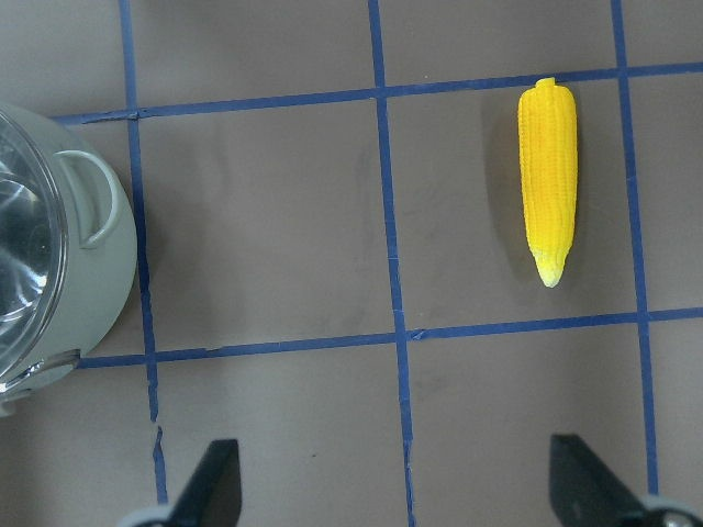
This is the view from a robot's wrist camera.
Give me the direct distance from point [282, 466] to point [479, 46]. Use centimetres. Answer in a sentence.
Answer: The distance of point [282, 466] from point [479, 46] is about 45.0 centimetres.
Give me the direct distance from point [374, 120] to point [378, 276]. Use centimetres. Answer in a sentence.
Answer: The distance of point [374, 120] from point [378, 276] is about 15.1 centimetres.
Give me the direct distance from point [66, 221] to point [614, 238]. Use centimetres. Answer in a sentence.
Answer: The distance of point [66, 221] from point [614, 238] is about 47.6 centimetres.
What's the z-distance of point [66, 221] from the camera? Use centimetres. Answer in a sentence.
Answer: The depth of point [66, 221] is 35.9 centimetres.
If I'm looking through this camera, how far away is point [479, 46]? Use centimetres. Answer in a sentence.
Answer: The range from the camera to point [479, 46] is 49.0 centimetres.
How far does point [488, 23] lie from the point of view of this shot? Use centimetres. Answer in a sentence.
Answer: Looking through the camera, point [488, 23] is about 48.9 centimetres away.
